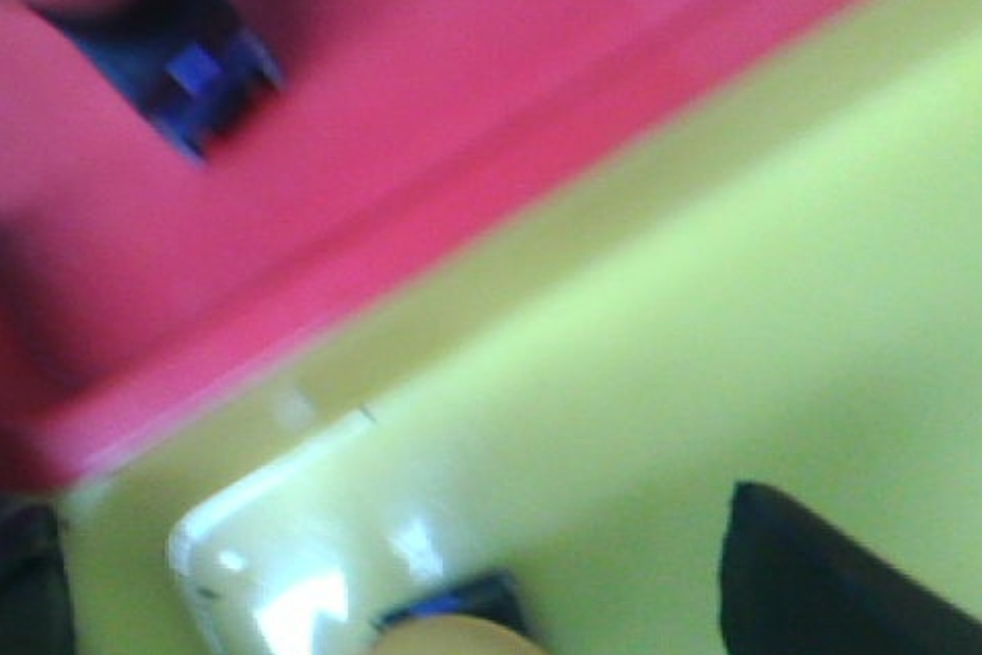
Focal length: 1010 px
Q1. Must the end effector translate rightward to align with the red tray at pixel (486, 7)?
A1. Yes

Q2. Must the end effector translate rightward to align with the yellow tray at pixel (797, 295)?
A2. Yes

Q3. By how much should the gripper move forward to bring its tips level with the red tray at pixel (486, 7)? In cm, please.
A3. 15.0 cm

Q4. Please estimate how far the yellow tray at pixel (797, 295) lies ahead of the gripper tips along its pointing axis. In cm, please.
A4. 10.3 cm

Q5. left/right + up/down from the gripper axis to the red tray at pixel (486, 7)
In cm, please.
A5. Right 1.9 cm; up 5.1 cm

